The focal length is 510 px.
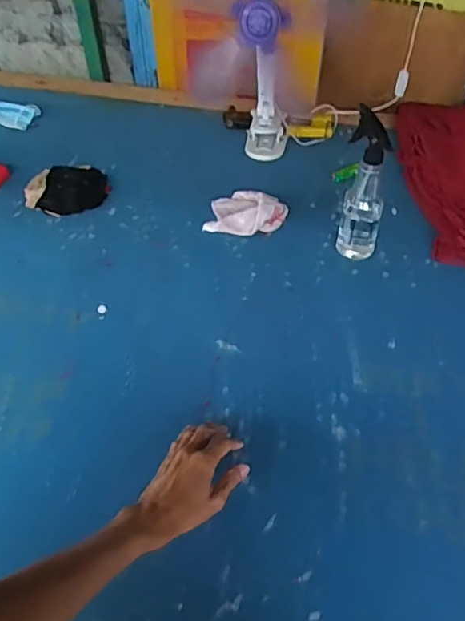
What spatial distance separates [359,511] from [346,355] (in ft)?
0.792

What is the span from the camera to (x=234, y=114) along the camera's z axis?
121.6cm

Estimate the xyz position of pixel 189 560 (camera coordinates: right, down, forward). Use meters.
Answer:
(-0.049, 0.289, 0.579)

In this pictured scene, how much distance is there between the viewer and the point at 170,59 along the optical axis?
1.375m

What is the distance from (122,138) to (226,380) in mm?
701

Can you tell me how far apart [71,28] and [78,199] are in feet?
2.402

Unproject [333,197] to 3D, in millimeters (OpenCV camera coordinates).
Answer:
(208, -227, 1044)

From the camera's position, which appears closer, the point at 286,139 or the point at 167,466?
the point at 167,466

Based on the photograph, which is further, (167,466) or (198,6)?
(198,6)

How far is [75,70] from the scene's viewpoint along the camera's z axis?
1.536m

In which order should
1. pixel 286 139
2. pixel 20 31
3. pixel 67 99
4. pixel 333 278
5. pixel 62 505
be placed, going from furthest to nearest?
pixel 20 31 → pixel 67 99 → pixel 286 139 → pixel 333 278 → pixel 62 505

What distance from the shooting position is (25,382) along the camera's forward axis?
2.447 ft

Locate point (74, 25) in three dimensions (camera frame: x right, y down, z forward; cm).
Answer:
(-43.0, -77.7, 147.3)

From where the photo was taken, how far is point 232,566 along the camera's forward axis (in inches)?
22.73

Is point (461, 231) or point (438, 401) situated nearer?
point (438, 401)

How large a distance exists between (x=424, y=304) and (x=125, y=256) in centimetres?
53.1

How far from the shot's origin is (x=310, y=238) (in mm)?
962

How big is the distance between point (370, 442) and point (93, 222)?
0.655 meters

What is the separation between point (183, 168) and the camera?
1.128 m

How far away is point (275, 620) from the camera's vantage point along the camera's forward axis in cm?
53.9

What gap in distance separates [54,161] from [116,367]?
0.572 meters

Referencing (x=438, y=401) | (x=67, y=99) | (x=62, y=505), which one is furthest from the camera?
(x=67, y=99)

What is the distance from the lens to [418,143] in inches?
42.19
